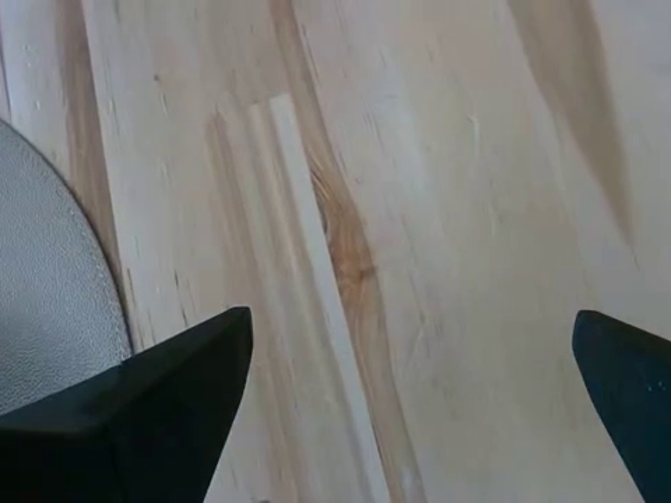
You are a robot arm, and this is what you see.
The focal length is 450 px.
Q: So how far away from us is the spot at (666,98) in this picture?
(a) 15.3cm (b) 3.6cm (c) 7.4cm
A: (a) 15.3cm
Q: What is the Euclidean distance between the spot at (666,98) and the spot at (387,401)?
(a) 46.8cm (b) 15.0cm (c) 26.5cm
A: (b) 15.0cm
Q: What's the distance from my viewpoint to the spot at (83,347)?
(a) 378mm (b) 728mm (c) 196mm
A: (c) 196mm
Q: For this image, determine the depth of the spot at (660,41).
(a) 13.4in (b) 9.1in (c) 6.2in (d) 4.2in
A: (c) 6.2in
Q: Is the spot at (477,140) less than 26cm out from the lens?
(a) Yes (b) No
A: (a) Yes
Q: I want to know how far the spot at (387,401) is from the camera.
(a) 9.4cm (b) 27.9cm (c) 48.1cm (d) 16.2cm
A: (d) 16.2cm
